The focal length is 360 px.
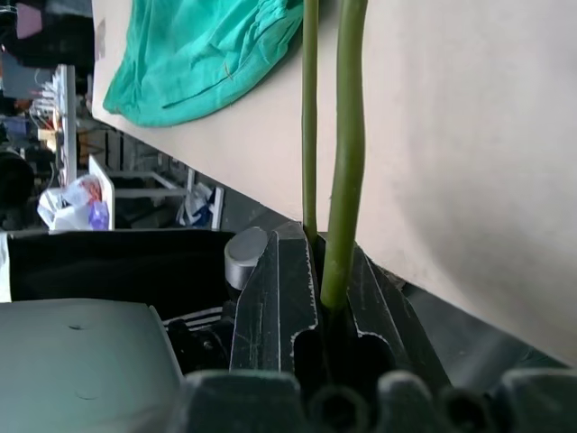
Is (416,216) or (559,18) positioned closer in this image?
(559,18)

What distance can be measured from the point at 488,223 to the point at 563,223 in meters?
0.017

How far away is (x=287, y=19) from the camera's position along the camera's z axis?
0.155 metres

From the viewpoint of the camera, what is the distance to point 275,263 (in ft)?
0.227

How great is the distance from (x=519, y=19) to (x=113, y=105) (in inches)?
16.66

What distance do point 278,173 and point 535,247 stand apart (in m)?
0.118

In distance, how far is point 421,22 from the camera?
113 millimetres

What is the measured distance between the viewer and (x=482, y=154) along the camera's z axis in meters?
0.100

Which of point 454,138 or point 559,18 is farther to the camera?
point 454,138

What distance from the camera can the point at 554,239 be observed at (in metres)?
0.086

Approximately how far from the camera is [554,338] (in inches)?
3.46

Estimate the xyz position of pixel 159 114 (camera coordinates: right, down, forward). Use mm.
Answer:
(-111, -89, 311)

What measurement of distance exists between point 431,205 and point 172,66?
24.2 cm

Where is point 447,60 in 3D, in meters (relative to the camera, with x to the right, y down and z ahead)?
(0.049, -0.047, 0.107)

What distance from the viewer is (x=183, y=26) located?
25.7 cm

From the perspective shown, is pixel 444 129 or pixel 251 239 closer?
pixel 444 129

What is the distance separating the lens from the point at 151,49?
1.076 feet

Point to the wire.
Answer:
[348,134]
